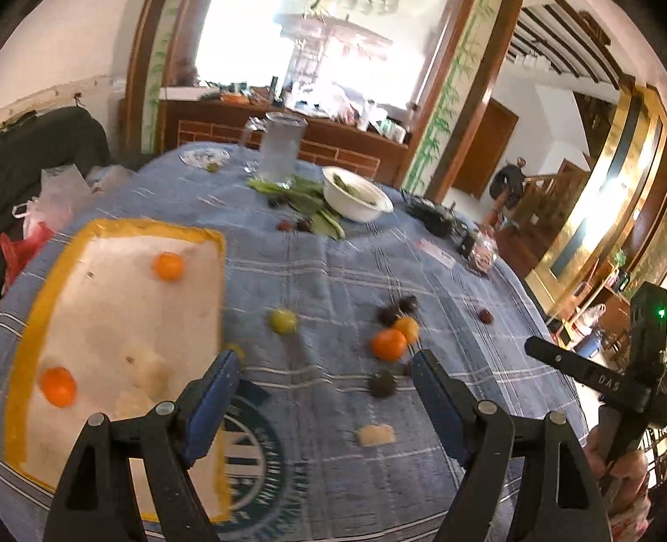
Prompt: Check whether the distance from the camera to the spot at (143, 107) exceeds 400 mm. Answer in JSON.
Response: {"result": true}

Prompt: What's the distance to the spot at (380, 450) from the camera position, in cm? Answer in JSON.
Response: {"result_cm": 19.4}

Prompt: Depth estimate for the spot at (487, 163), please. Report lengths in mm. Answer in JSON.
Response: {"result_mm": 4125}

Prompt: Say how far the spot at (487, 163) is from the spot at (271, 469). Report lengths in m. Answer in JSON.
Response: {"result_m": 5.395}

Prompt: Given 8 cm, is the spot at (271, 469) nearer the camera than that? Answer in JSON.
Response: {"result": false}

